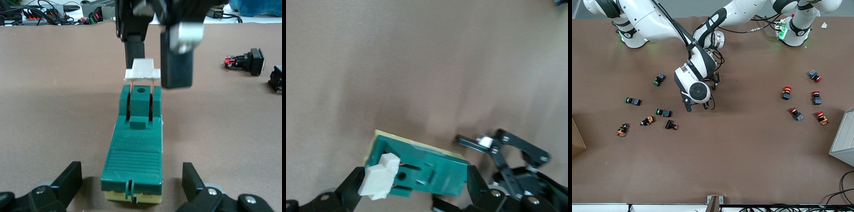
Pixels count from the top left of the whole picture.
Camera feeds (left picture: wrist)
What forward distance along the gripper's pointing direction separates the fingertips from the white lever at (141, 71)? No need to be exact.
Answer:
Around 0.03 m.
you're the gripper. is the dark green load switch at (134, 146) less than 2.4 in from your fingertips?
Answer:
Yes.
